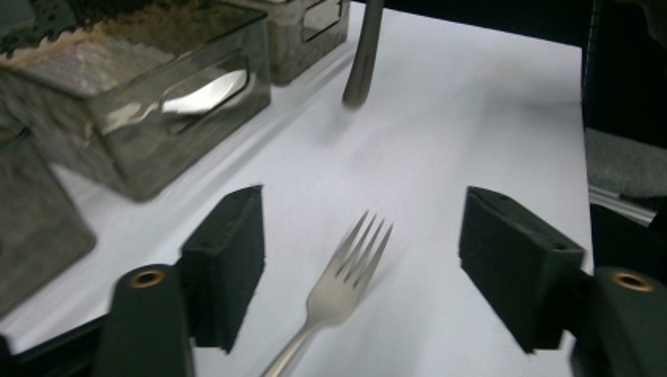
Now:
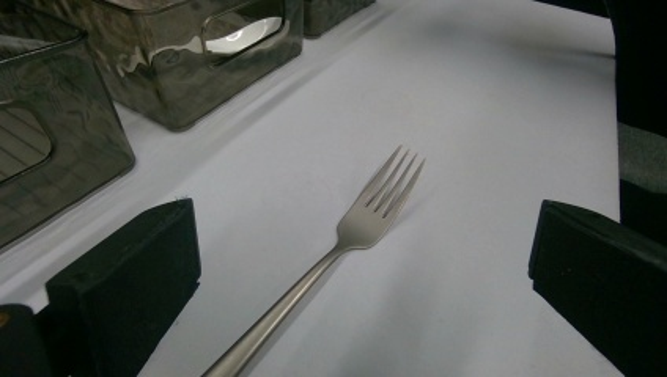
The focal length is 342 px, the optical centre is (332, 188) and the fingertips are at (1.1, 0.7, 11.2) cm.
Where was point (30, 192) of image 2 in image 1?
out of view
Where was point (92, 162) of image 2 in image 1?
[47, 249]
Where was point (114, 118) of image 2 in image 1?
[67, 204]
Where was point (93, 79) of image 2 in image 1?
[41, 171]
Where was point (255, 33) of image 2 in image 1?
[221, 90]
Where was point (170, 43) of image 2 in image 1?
[126, 120]
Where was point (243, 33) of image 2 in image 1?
[211, 88]
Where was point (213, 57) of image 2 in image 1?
[174, 125]
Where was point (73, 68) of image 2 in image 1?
[20, 159]
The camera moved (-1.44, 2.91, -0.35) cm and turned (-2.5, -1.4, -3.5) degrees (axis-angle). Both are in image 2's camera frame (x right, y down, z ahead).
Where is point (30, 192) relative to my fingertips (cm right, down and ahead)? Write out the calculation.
In image 1: out of view, so can't triangulate
Depth ≈ 15.4 cm
Right of the camera ≈ -13.8 cm
Down from the camera ≈ 0.2 cm
From the fingertips = (right, down, depth) - fingertips = (-13.8, 0.2, 15.4) - (1.1, 0.7, 11.2) = (-14.9, -0.5, 4.2) cm
Would closing now pinch that exact spot? no
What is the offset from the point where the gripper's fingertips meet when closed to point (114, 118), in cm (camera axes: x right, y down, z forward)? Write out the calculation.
In image 1: (67, 204)
Lens distortion: small
Without the rotation = (67, 204) rotated by (2.5, 1.4, 3.5) degrees = (80, 173)
Parallax in y = 173 - 118 = 55 px
Pixels from centre = 173 - 188 = -15 px
Depth = (focal length · move down - pixels from centre · move ahead) / parallax = (342 · 2.91 - (-15) · (-0.35)) / 55 = (995.22 - 5.25) / 55 = 989.97 / 55 = 18.0 cm
Right of the camera = (x - centre x) · depth / focal length = (114 - 332) · 18.0 / 342 = -11.5 cm
Down from the camera = (y - centre y) · depth / focal length = (118 - 188) · 18.0 / 342 = -3.7 cm
From the fingertips = (right, down, depth) - fingertips = (-11.5, -3.7, 18.0) - (1.1, 0.7, 11.2) = (-12.6, -4.4, 6.8) cm
Would closing now pinch that exact spot? no
